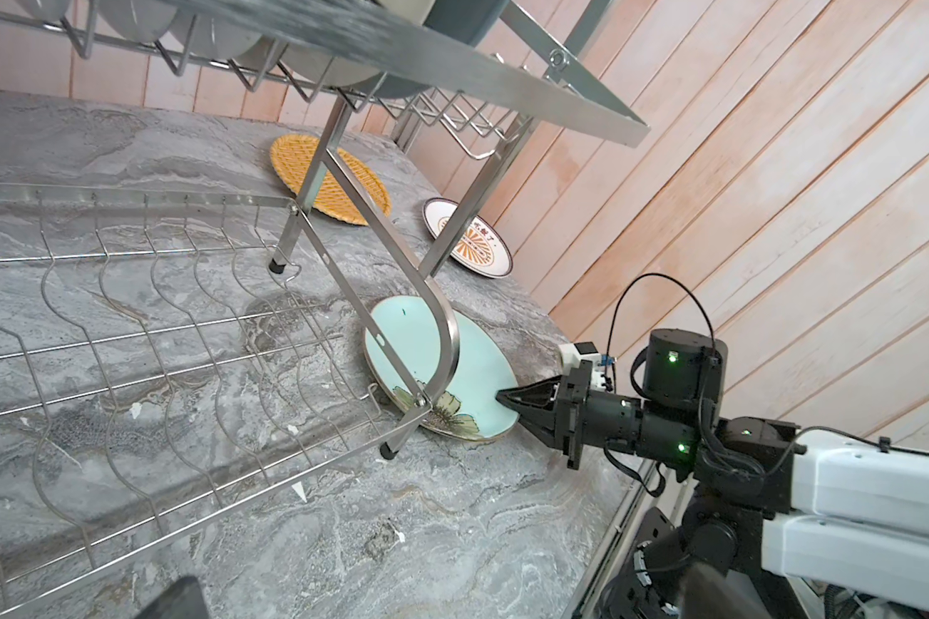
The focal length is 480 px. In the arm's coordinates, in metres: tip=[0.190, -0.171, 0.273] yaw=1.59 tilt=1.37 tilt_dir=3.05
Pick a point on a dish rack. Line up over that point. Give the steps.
Dish rack: pixel (88, 371)
Spot straight below the gripper: below the image
Offset right in the image ≈ -0.151 m
Offset up in the image ≈ 0.217 m
Image right, in the arm's axes = (cos(yaw), sin(yaw)) = (cos(1.59), sin(1.59)) = (-0.019, 1.000)
Image up, in the arm's axes = (-sin(yaw), cos(yaw)) = (-1.000, -0.019)
Move = offset right · image right + offset up · image up = -0.151 · (-0.019, 1.000) + 0.217 · (-1.000, -0.019) = (-0.214, -0.155) m
Goal = tip + move = (0.190, -0.171) + (-0.214, -0.155) = (-0.024, -0.326) m
Length of the move = √((-0.214)² + (-0.155)²) = 0.264 m
Lined up to begin with (within 0.02 m)? 0.264 ≥ 0.02, so no
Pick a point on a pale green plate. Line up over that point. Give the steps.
Pale green plate: pixel (468, 415)
Spot straight below the gripper: below the image
Offset right in the image ≈ 0.179 m
Offset up in the image ≈ 0.305 m
Image right, in the arm's axes = (cos(yaw), sin(yaw)) = (cos(1.59), sin(1.59)) = (-0.019, 1.000)
Image up, in the arm's axes = (-sin(yaw), cos(yaw)) = (-1.000, -0.019)
Move = offset right · image right + offset up · image up = 0.179 · (-0.019, 1.000) + 0.305 · (-1.000, -0.019) = (-0.308, 0.173) m
Goal = tip + move = (0.190, -0.171) + (-0.308, 0.173) = (-0.118, 0.002) m
Length of the move = √((-0.308)² + 0.173²) = 0.353 m
Lined up to begin with (within 0.02 m)? 0.353 ≥ 0.02, so no
